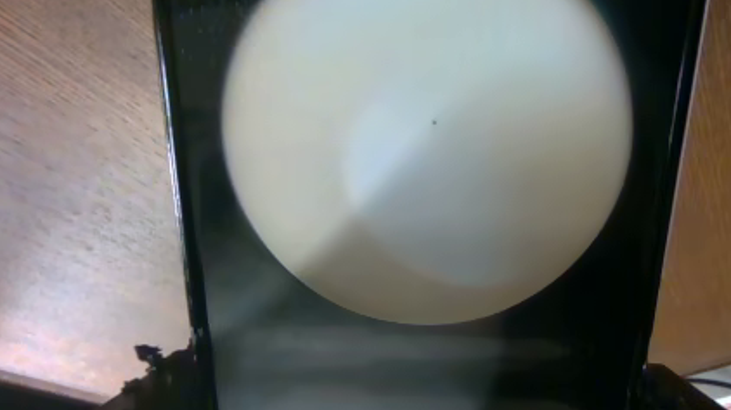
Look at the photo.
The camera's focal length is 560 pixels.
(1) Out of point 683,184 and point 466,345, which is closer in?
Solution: point 466,345
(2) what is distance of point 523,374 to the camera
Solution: 0.089 metres
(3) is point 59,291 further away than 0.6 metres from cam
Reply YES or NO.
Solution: NO
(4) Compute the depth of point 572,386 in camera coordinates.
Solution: 0.089 metres
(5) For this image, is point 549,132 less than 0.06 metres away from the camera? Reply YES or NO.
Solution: NO
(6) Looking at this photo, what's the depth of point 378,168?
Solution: 0.078 metres
